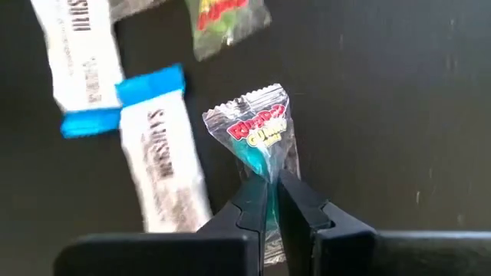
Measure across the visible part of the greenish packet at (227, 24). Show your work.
True size ≈ 3.7 cm
Edges: (192, 30), (271, 18)
Apparent size = √((271 - 192)² + (30 - 18)²) = 80 px
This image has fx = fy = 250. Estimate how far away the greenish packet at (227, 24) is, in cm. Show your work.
Distance from the camera = focal length · true size / apparent size = 250 · 3.7 / 80 = 11.6 cm
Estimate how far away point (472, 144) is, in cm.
9.7
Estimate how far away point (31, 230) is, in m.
0.145
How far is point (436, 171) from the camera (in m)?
0.100
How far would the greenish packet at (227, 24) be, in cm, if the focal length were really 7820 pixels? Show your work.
Distance from the camera = focal length · true size / apparent size = 7820 · 3.7 / 80 = 361.7 cm
